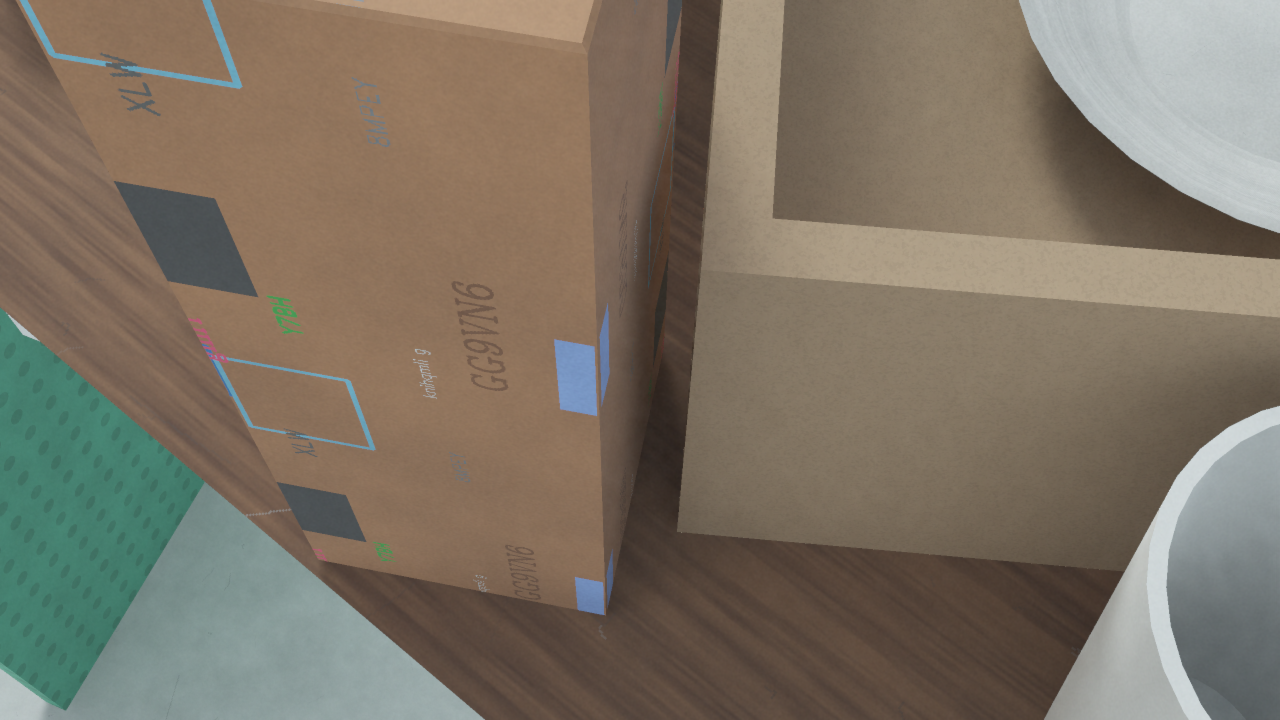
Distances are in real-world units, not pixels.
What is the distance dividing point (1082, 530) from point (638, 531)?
103 millimetres

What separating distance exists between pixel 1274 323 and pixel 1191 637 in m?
0.100

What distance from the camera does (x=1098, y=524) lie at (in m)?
0.317

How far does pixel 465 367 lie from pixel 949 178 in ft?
0.659

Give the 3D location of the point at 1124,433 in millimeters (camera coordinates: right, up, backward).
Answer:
(94, -14, -277)

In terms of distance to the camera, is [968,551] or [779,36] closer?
[779,36]

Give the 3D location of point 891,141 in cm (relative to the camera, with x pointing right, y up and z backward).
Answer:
(7.0, 6.1, -39.6)

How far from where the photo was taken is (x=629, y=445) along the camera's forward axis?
1.027ft

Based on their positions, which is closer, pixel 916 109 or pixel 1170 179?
pixel 1170 179

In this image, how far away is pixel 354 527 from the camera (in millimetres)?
313

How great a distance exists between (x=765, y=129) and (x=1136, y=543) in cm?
14.3

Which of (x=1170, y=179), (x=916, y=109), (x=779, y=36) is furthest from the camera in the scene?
(x=916, y=109)

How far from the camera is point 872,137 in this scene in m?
0.397

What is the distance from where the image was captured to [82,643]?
1.217 metres

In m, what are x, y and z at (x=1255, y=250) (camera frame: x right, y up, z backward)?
(0.164, 0.029, -0.380)

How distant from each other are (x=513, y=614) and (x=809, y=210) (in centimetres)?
13.5

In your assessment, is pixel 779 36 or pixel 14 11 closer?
pixel 779 36

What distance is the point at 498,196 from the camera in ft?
0.612

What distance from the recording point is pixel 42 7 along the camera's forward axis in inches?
6.70

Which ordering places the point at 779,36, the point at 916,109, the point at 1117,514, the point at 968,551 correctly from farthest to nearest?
the point at 916,109 > the point at 968,551 > the point at 1117,514 > the point at 779,36

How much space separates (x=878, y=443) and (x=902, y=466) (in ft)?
0.040

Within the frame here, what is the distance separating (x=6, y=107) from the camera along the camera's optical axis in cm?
40.2

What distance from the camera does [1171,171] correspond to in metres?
0.362
